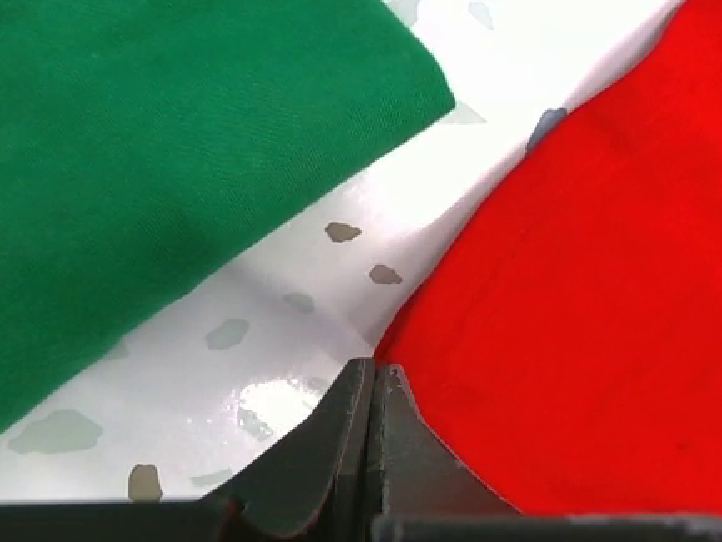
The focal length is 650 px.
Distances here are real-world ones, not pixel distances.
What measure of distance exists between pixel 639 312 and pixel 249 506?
5.87 inches

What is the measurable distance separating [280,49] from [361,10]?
0.018m

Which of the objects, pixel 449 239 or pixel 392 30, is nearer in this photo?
pixel 392 30

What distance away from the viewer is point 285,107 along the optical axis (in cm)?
13.0

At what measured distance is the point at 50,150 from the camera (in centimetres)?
12.3

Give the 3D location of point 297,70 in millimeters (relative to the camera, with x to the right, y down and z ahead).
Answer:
(-12, -40, 130)

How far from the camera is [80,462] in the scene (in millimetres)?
166

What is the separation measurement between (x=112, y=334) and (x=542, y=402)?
11.9 centimetres

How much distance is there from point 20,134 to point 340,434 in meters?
0.080

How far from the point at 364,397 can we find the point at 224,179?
50 mm

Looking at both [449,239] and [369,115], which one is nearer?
[369,115]

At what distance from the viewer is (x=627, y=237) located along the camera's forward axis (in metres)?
0.181

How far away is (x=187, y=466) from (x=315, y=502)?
0.109 metres

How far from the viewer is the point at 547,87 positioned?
0.168 metres

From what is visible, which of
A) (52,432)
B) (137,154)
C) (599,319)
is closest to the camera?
(137,154)

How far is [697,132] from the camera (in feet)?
0.578

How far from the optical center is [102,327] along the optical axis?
13.5 cm

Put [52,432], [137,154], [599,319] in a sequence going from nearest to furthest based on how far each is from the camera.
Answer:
[137,154]
[52,432]
[599,319]

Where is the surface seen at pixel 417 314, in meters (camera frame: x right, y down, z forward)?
(0.015, 0.012, 0.173)

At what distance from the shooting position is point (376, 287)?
0.562 feet

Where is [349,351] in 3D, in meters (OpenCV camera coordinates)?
(-0.003, 0.021, 0.174)

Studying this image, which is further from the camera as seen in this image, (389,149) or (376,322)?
(376,322)

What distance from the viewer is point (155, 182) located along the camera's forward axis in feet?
0.416
